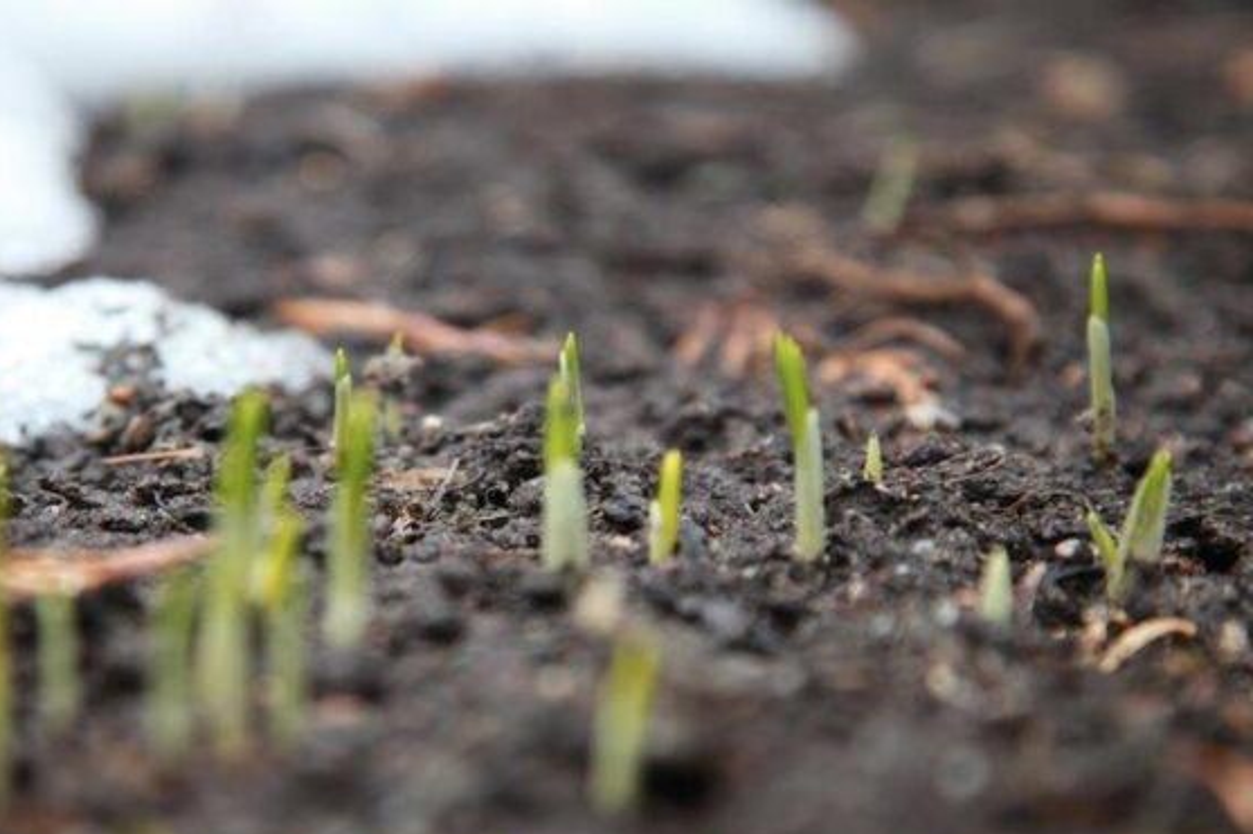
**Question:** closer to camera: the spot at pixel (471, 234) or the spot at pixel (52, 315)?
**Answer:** The spot at pixel (52, 315)

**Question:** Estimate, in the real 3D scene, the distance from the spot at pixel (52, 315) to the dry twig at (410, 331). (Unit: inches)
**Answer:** 3.4 inches

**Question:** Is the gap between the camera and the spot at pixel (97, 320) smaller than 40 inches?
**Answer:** Yes

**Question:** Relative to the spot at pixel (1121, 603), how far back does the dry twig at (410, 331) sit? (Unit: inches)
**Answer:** 6.1 inches

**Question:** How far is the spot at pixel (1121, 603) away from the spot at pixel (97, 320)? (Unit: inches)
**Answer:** 9.8 inches

